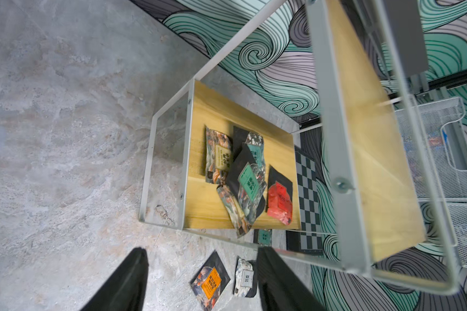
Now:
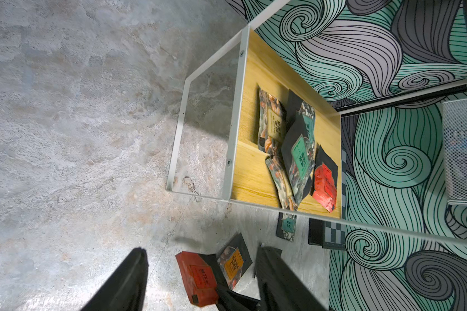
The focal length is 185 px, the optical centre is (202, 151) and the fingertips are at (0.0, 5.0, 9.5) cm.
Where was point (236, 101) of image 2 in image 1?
[185, 144]
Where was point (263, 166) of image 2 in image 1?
[214, 194]
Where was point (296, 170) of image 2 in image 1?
[245, 194]
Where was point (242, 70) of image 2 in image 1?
[189, 115]
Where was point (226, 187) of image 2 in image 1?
[180, 218]
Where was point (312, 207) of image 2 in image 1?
[268, 223]
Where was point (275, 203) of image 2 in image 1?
[228, 225]
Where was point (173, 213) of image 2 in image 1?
[147, 241]
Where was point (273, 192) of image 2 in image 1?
[226, 215]
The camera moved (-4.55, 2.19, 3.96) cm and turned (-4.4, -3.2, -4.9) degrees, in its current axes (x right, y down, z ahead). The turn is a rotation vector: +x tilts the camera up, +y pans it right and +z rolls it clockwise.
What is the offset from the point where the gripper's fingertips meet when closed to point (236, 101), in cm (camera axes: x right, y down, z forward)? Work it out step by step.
Same point in image 1: (185, 144)
Lens distortion: small
Corrected for the turn = (185, 144) rotated by (4.4, 3.2, 4.9) degrees = (197, 129)
Shift in x = 197 - 236 = -39 px
Pixels from centre = 197 - 202 = -5 px
Depth = (focal length × move right - pixels from centre × move ahead) / shift = (185 × (-4.55) - (-5) × 3.96) / (-39) = (-841.75 - (-19.8)) / (-39) = -821.95 / (-39) = 21.1 cm
Right of the camera ≈ 3.9 cm
Down from the camera ≈ -5.3 cm
Offset = (right, down, depth) - fingertips = (3.9, -5.3, 21.1) - (0.0, 5.0, 9.5) = (3.9, -10.3, 11.6) cm
Between the fingers? no
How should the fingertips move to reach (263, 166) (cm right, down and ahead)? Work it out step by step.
Same point in image 1: (214, 194)
Lens distortion: small
Corrected for the turn = (214, 194) rotated by (4.4, 3.2, 4.9) degrees = (221, 181)
Shift in x = 221 - 263 = -42 px
Pixels from centre = 221 - 202 = 19 px
Depth = (focal length × move right - pixels from centre × move ahead) / shift = (185 × (-4.55) - 19 × 3.96) / (-42) = (-841.75 - 75.24) / (-42) = -916.99 / (-42) = 21.8 cm
Right of the camera ≈ 7.2 cm
Down from the camera ≈ 1.6 cm
Offset = (right, down, depth) - fingertips = (7.2, 1.6, 21.8) - (0.0, 5.0, 9.5) = (7.2, -3.4, 12.3) cm
Between the fingers? no
